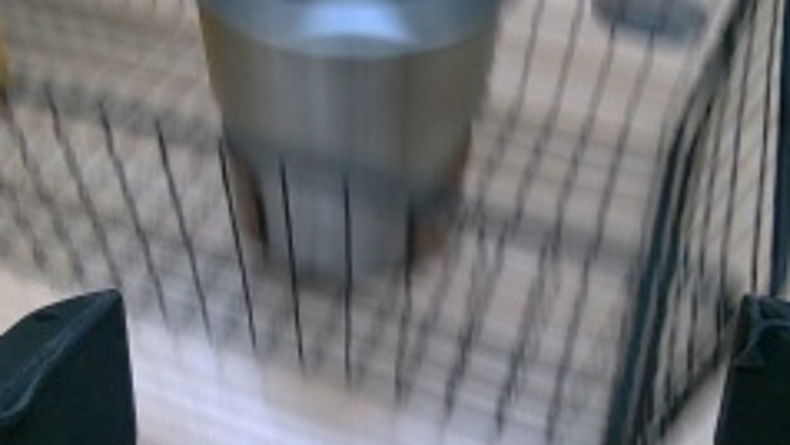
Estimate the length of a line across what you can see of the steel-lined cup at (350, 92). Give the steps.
Physical size ~ 6.9 cm
Edge pixels: (217, 92), (482, 92)
Size in pixels = 482 - 217 = 265 px
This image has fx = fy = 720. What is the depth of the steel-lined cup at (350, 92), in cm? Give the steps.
Depth = focal length * physical size / size in pixels = 720 * 6.9 / 265 = 18.7 cm
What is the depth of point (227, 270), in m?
0.218
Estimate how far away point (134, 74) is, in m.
0.275
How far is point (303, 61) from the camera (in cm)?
16.4
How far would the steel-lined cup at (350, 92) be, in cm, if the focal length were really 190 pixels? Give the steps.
Depth = focal length * physical size / size in pixels = 190 * 6.9 / 265 = 4.9 cm
